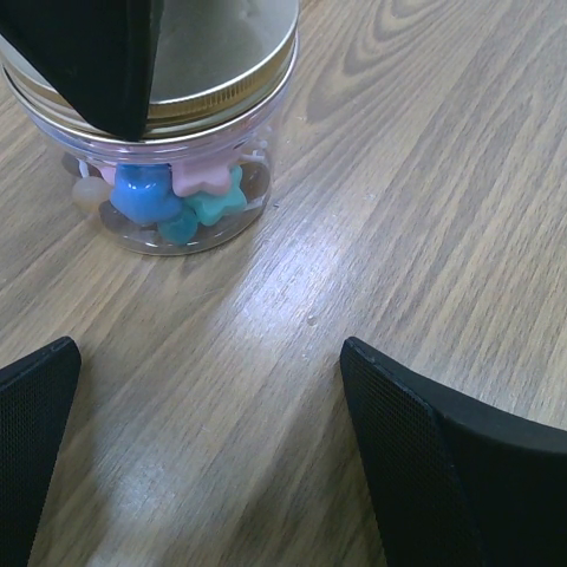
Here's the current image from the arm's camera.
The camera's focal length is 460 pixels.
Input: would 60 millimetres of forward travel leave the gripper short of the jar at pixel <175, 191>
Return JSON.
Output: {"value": false}
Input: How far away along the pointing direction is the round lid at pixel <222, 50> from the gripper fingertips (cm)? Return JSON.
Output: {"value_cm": 3.6}
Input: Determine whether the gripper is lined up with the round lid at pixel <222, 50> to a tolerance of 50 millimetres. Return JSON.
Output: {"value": false}
